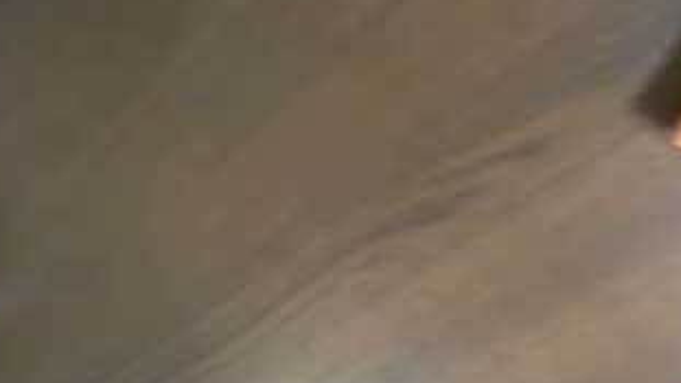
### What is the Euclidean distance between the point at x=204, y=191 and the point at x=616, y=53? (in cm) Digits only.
20.2

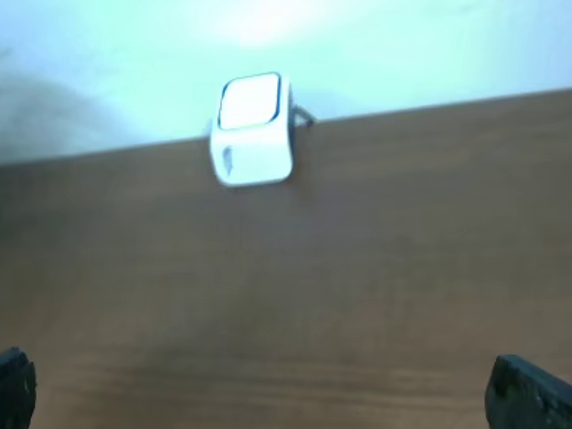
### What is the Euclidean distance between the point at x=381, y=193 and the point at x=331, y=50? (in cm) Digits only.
22.2

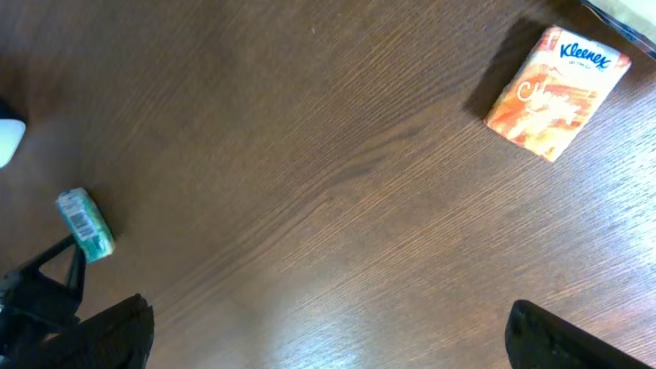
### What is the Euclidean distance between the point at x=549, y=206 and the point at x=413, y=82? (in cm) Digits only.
14.4

